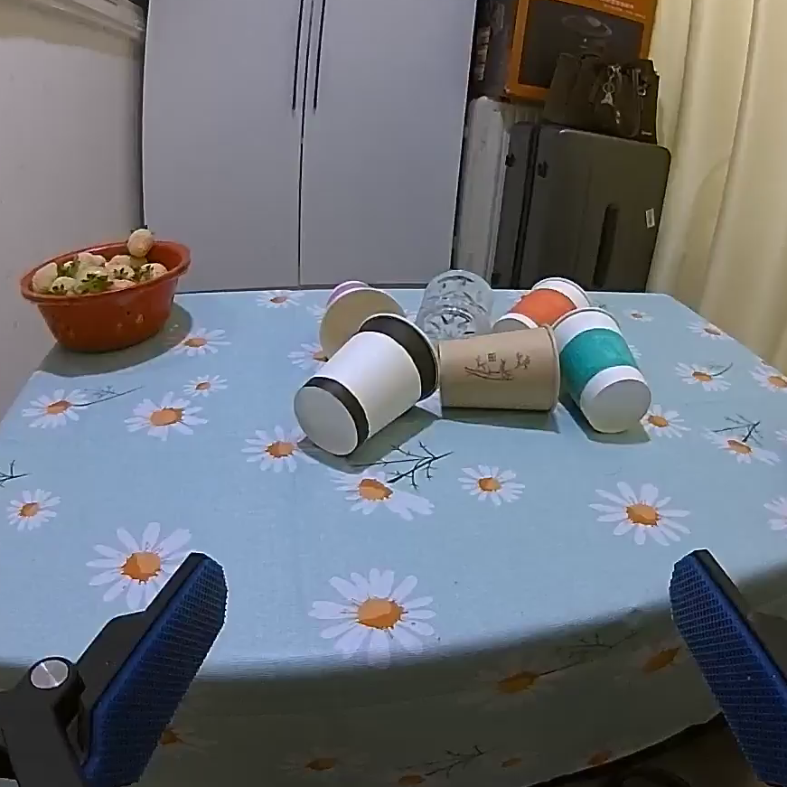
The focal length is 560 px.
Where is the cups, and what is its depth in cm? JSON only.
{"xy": [449, 368], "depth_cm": 41.3}
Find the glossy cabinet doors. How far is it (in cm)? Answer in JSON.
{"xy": [296, 25], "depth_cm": 132.9}
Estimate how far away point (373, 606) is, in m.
0.265
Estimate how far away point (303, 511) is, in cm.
32.1
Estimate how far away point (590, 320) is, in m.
0.454
